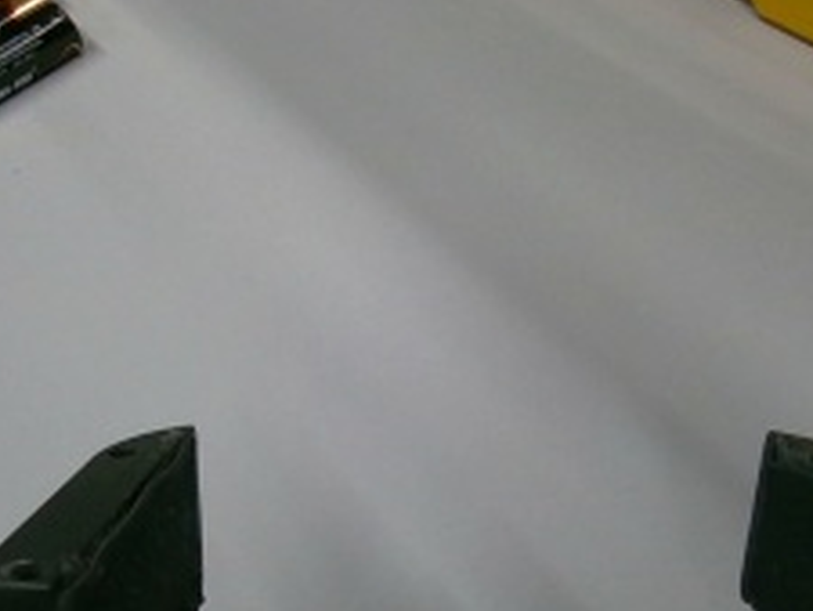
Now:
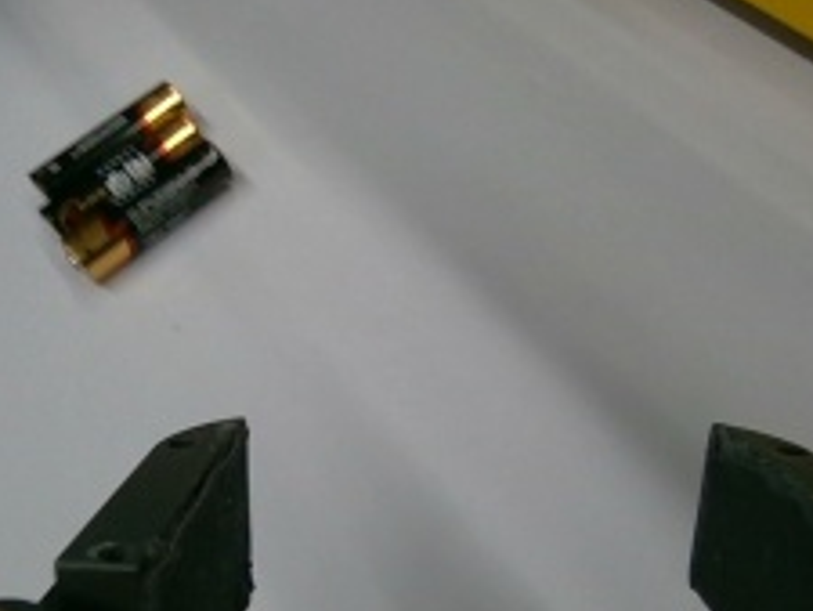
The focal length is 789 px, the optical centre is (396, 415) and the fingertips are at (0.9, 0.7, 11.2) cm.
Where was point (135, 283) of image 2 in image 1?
out of view
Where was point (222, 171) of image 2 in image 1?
[71, 35]
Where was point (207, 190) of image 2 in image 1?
[55, 51]
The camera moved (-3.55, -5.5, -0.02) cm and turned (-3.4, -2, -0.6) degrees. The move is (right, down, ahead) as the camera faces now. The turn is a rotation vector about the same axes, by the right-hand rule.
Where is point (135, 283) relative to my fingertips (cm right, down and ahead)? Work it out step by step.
Match in image 1: out of view, so can't triangulate
Depth by eye ≈ 21.6 cm
Right of the camera = (x − centre x) × depth / focal length = (135 − 396) × 21.6 / 789 = -7.1 cm
Down from the camera = (y − centre y) × depth / focal length = (283 − 415) × 21.6 / 789 = -3.6 cm
Offset = (right, down, depth) − fingertips = (-7.1, -3.6, 21.6) − (0.9, 0.7, 11.2) = (-8.0, -4.3, 10.4) cm
Would the fingertips close on that exact spot? no
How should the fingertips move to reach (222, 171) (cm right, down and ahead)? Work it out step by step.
Match in image 1: (71, 35)
Lens distortion: small
Corrected for the turn = (71, 35) rotated by (3.4, 2, 0.6) degrees = (98, -22)
Disparity in y = -22 − 171 = -193 px
Pixels from centre = -22 − 415 = -437 px
Depth = (focal length × move down − pixels from centre × move ahead) / disparity = (789 × (-5.5) − (-437) × (-0.02)) / (-193) = (-4339.5 − 8.74) / (-193) = -4348.24 / (-193) = 22.5 cm
Right of the camera = (x − centre x) × depth / focal length = (222 − 396) × 22.5 / 789 = -5.0 cm
Down from the camera = (y − centre y) × depth / focal length = (171 − 415) × 22.5 / 789 = -7.0 cm
Offset = (right, down, depth) − fingertips = (-5.0, -7.0, 22.5) − (0.9, 0.7, 11.2) = (-5.9, -7.7, 11.3) cm
Would the fingertips close on that exact spot? no
